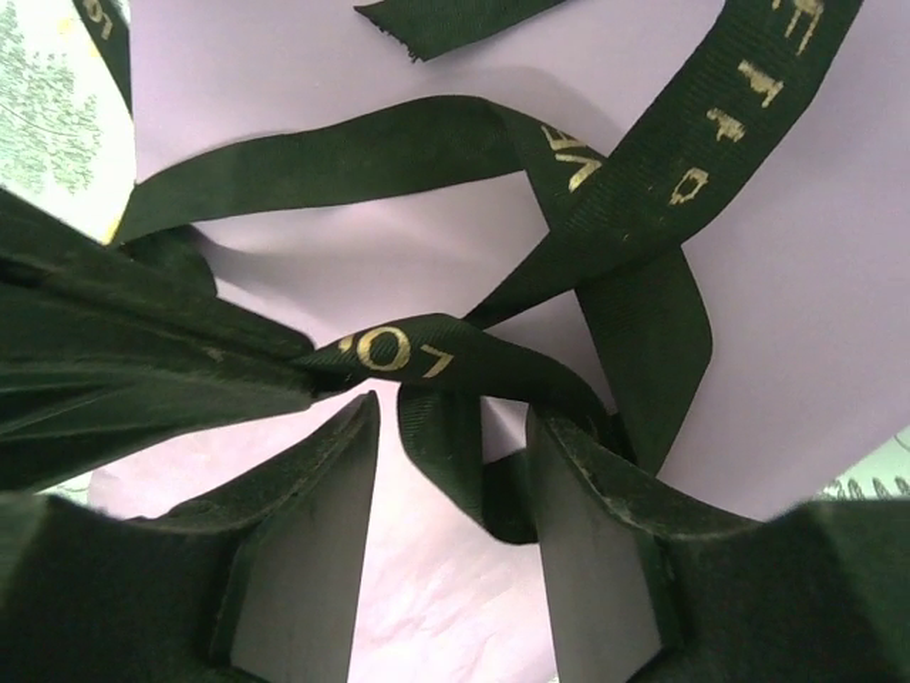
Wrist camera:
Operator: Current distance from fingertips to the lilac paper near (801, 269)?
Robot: 9.8 cm
